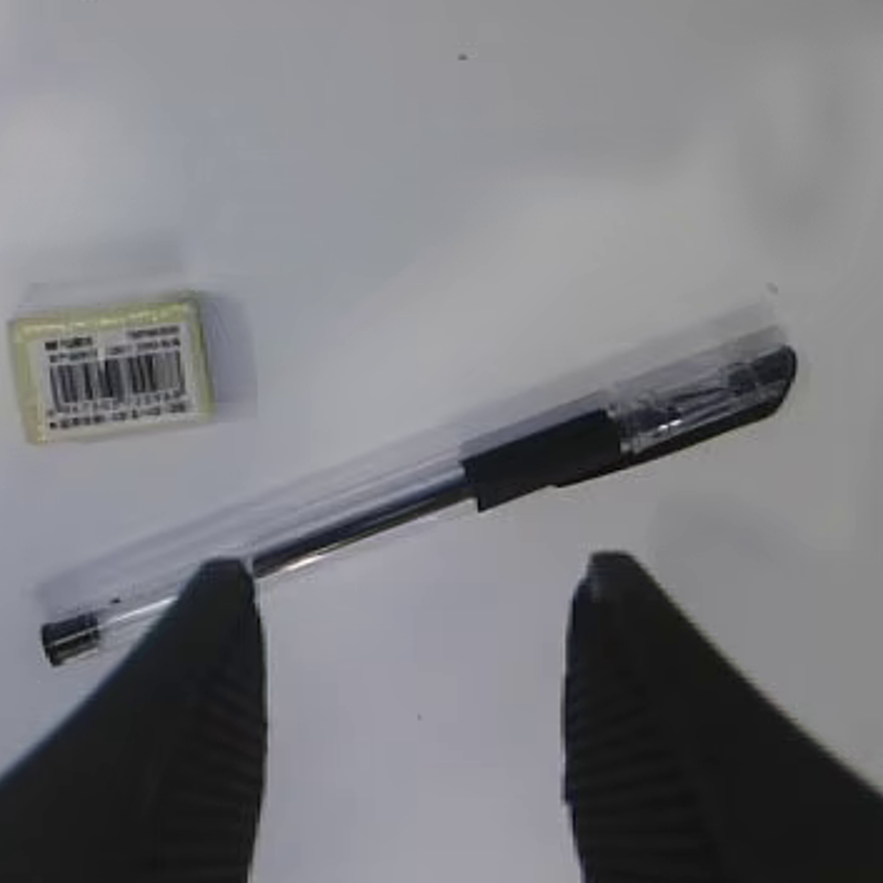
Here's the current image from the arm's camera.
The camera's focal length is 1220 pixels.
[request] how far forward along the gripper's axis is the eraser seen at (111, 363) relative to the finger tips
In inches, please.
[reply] 3.6
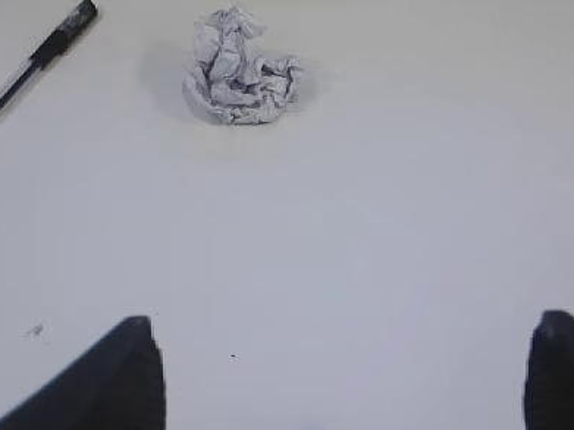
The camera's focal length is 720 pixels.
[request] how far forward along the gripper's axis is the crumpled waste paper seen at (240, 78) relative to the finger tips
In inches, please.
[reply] 12.4
